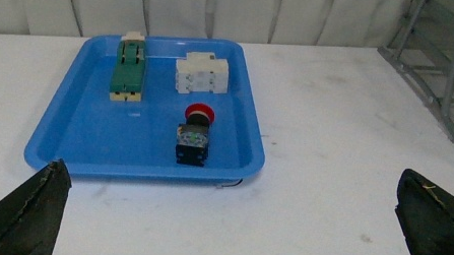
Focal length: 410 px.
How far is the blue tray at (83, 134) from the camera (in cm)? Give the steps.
True size: about 26.2 cm
Edge pixels: (51, 102), (255, 114)
Size in pixels = sqrt((255 - 51)^2 + (114 - 102)^2) = 204 px
Depth = focal length * true size / size in pixels = 410 * 26.2 / 204 = 52.7 cm
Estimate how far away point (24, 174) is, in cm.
45.8
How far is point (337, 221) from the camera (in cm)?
41.3
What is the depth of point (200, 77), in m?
0.597
